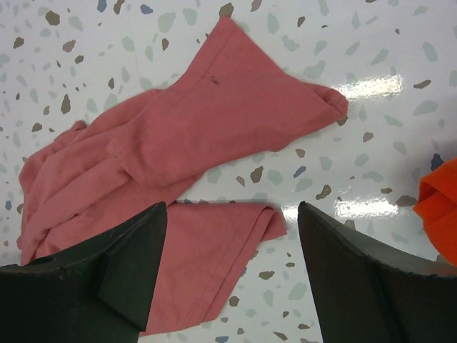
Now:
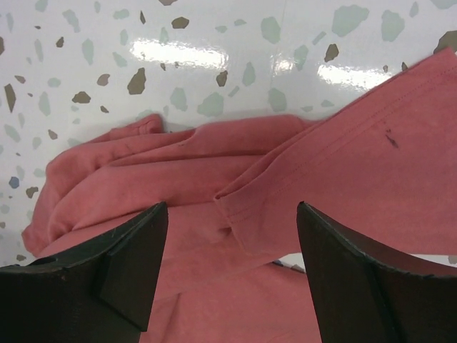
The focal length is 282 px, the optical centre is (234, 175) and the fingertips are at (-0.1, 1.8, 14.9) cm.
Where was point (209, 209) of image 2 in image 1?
[109, 160]
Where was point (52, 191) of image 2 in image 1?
[25, 193]
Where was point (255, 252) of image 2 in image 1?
[147, 182]
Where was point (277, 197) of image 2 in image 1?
[147, 138]
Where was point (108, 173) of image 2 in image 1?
[49, 160]
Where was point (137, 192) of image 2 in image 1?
[68, 167]
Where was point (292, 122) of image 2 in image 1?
[152, 93]
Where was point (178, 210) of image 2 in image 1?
[92, 168]
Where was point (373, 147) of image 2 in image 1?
[205, 89]
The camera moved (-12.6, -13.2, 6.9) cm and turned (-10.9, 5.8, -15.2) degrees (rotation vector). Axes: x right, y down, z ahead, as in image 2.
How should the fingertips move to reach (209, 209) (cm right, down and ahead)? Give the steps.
Match in image 1: (109, 160)
Lens distortion: small
Without the rotation = (109, 160) rotated by (10.9, -5.8, 15.2) degrees = (84, 63)
Shift in y = 63 - 209 = -146 px
Pixels from centre = 63 - 175 = -112 px
Depth = (focal length * move down - pixels from centre * move ahead) / shift = (282 * (-13.2) - (-112) * 6.9) / (-146) = (-3722.4 - (-772.8)) / (-146) = -2949.6 / (-146) = 20.2 cm
Right of the camera = (x - centre x) * depth / focal length = (209 - 234) * 20.2 / 282 = -1.8 cm
Down from the camera = (y - centre y) * depth / focal length = (209 - 175) * 20.2 / 282 = 2.4 cm
From the fingertips = (right, down, depth) - fingertips = (-1.8, 2.4, 20.2) - (-0.1, 1.8, 14.9) = (-1.7, 0.6, 5.3) cm
If I closed now, would that point be between the fingertips? no
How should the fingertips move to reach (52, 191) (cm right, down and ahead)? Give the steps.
Match in image 1: (25, 193)
Lens distortion: small
Without the rotation = (25, 193) rotated by (10.9, -5.8, 15.2) degrees = (-19, 73)
Shift in y = 73 - 191 = -118 px
Pixels from centre = 73 - 175 = -102 px
Depth = (focal length * move down - pixels from centre * move ahead) / shift = (282 * (-13.2) - (-102) * 6.9) / (-118) = (-3722.4 - (-703.8)) / (-118) = -3018.6 / (-118) = 25.6 cm
Right of the camera ≈ -16.7 cm
Down from the camera ≈ 1.4 cm
From the fingertips = (right, down, depth) - fingertips = (-16.7, 1.4, 25.6) - (-0.1, 1.8, 14.9) = (-16.6, -0.4, 10.7) cm
If I closed now, would that point be between the fingertips? no
